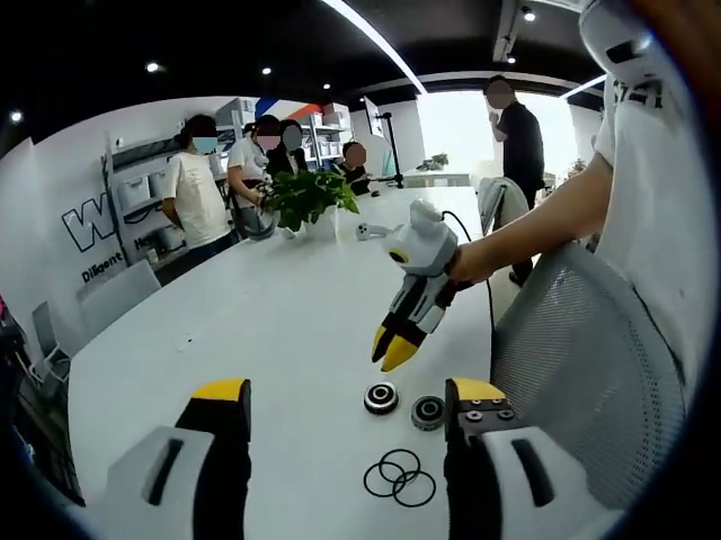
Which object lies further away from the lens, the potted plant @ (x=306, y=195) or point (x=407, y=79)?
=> point (x=407, y=79)
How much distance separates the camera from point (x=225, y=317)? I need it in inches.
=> 20.4 in
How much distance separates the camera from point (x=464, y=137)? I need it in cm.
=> 433.1 cm
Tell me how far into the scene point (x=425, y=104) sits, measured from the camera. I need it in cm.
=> 435.9 cm
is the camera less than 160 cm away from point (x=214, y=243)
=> yes
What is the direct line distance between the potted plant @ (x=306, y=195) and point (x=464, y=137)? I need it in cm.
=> 520.2 cm
